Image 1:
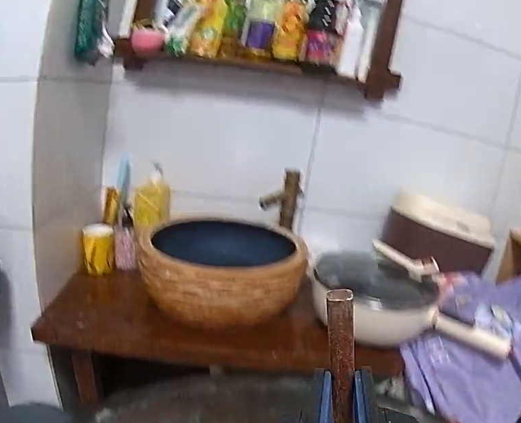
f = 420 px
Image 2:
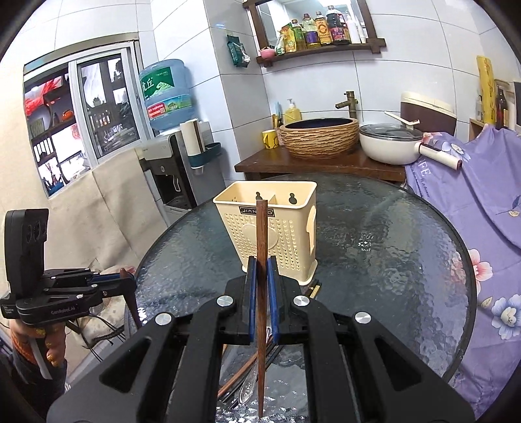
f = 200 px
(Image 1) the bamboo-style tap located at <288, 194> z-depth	1.07 m
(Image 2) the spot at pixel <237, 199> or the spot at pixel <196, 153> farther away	the spot at pixel <196, 153>
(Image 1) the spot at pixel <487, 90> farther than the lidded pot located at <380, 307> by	0.32 m
